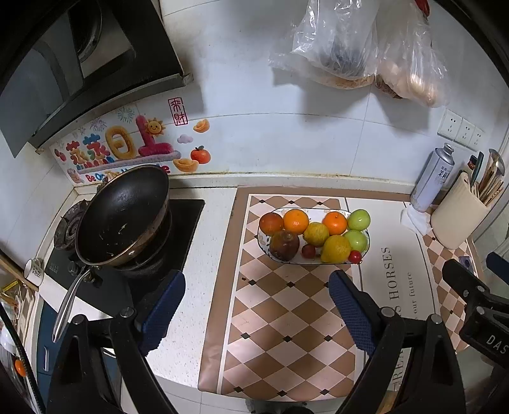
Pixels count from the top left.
Could you tell me whether the dark brown fruit seen at x=283, y=246 would fit into a gap 1.2 in wide?
No
The fruit plate or the dark brown fruit seen at x=283, y=246, farther from camera? Use a full sentence.
Depth comparison of the fruit plate and the dark brown fruit seen at x=283, y=246: the farther is the fruit plate.
